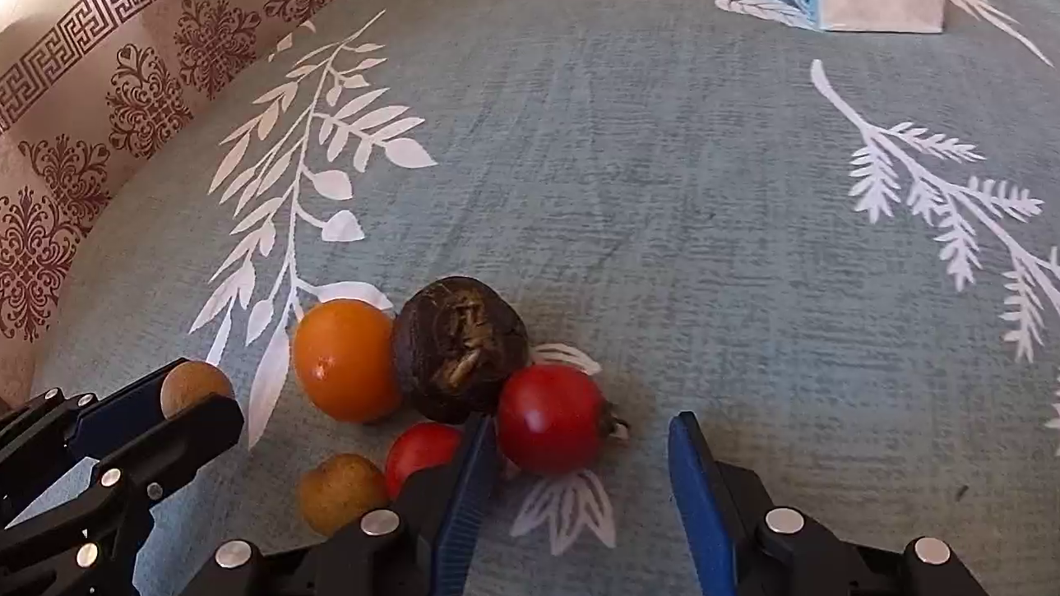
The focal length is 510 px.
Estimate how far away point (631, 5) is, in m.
0.28
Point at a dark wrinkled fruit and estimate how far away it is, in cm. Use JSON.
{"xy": [457, 338], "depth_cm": 12.6}
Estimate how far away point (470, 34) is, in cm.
29.8
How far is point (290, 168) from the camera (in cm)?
25.4
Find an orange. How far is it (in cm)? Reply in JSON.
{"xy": [343, 338], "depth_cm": 13.4}
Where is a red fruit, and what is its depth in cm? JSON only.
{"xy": [425, 445], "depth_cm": 11.9}
